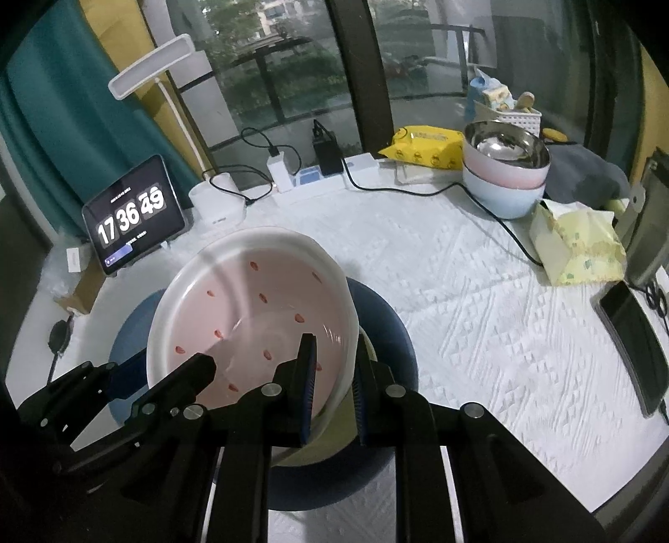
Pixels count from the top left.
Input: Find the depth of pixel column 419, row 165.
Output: 381mm
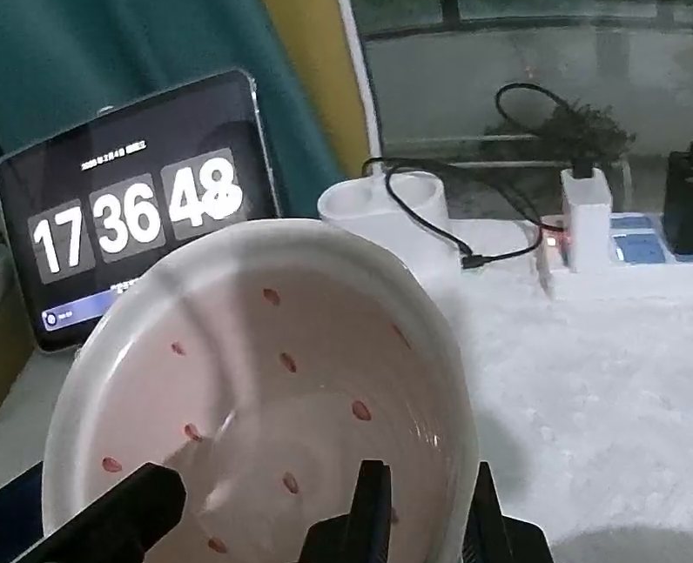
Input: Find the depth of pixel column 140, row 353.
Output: 150mm
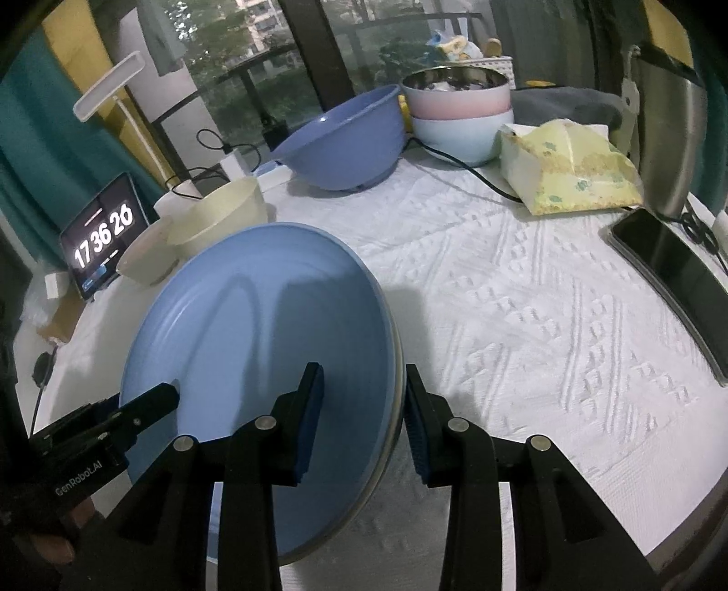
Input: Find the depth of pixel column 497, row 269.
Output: 177mm
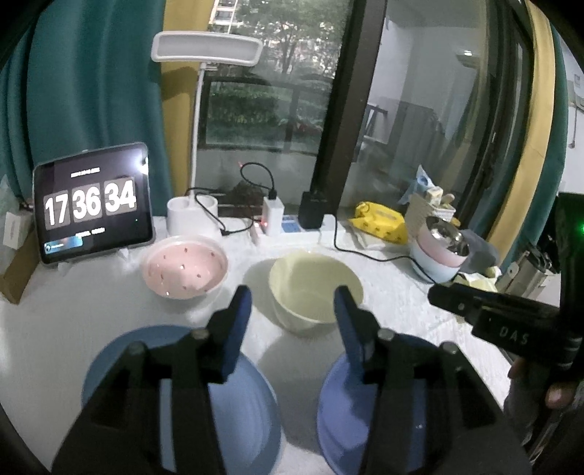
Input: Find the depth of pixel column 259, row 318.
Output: 284mm
